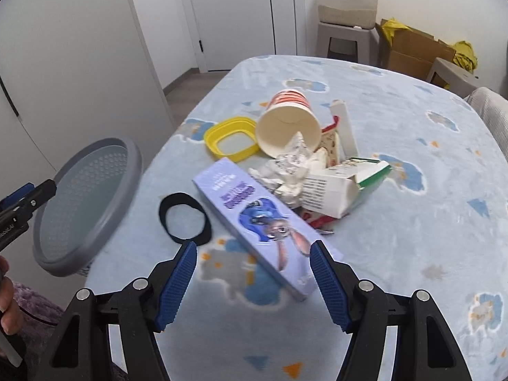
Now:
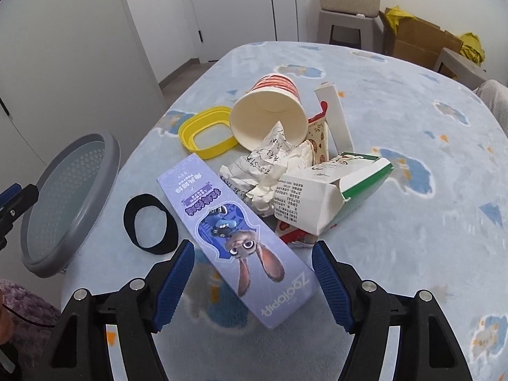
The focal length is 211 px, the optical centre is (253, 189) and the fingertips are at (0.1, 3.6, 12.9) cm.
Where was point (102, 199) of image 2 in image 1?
[127, 201]
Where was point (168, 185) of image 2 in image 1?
[204, 184]
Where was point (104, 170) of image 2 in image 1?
[130, 172]
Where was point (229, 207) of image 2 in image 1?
[264, 201]
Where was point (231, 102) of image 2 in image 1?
[248, 113]
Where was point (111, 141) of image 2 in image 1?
[133, 146]
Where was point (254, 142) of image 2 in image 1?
[274, 149]
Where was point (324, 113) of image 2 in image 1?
[335, 125]
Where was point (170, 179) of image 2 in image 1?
[206, 179]
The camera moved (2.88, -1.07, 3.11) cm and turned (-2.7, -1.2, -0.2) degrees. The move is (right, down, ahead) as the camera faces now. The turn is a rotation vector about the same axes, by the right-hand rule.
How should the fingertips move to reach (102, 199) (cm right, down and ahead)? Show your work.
In image 1: (127, 201)
Lens distortion: too large to triangulate
Estimated depth ≈ 20.2 cm
Right of the camera ≈ -17.9 cm
Down from the camera ≈ 1.3 cm
Offset = (right, down, depth) - fingertips = (-17.9, 1.3, 20.2) - (0.1, 3.6, 12.9) = (-18.0, -2.3, 7.3) cm
Between the fingers? no
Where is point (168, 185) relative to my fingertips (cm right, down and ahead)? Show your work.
In image 1: (204, 184)
Lens distortion: too large to triangulate
Estimated depth ≈ 16.5 cm
Right of the camera ≈ -7.1 cm
Down from the camera ≈ -0.3 cm
Offset = (right, down, depth) - fingertips = (-7.1, -0.3, 16.5) - (0.1, 3.6, 12.9) = (-7.2, -3.9, 3.6) cm
Between the fingers? no
